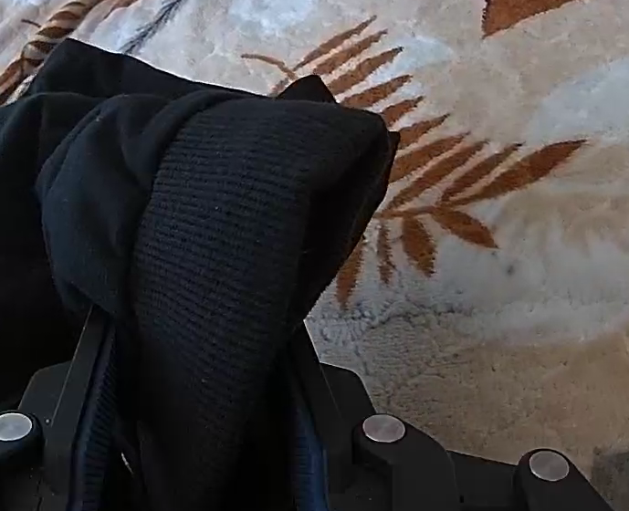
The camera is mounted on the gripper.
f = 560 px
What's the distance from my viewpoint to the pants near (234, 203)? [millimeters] Around 99 millimetres.
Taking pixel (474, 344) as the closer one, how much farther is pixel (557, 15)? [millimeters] 45 millimetres behind.
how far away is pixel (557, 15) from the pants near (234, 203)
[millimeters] Just about 201 millimetres.
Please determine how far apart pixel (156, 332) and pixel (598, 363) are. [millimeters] Around 131 millimetres, point to point.
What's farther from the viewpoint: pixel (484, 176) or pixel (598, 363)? That would be pixel (484, 176).
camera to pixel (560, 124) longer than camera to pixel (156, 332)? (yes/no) Yes
